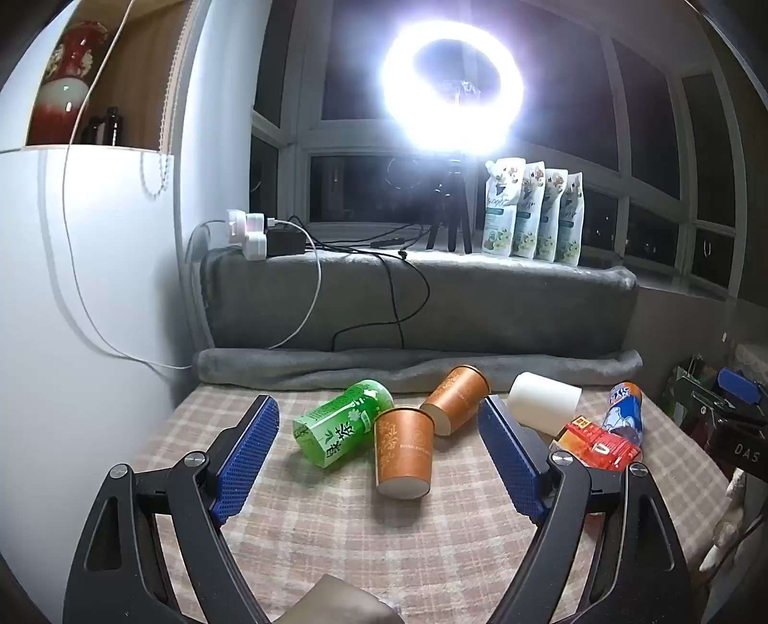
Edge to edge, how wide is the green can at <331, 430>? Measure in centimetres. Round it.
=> roughly 6 centimetres
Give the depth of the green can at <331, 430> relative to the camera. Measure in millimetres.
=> roughly 295 millimetres
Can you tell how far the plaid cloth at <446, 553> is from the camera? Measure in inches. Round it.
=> roughly 8 inches
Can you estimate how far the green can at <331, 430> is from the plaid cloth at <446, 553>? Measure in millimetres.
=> roughly 174 millimetres
